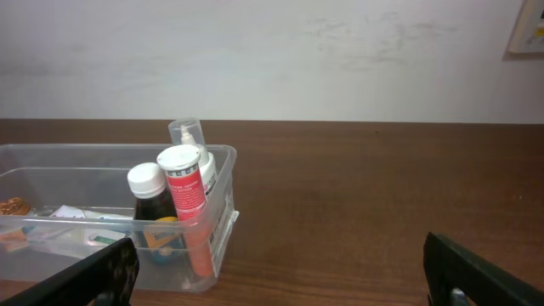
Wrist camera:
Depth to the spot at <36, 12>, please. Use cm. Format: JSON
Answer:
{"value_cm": 59.2}
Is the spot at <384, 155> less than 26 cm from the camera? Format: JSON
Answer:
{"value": false}
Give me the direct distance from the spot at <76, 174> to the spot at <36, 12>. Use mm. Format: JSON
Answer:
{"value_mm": 468}
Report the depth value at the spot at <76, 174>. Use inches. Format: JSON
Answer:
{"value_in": 14.6}
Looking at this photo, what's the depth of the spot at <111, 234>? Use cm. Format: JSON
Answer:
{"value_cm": 23.3}
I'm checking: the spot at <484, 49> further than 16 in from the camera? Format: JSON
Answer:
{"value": true}
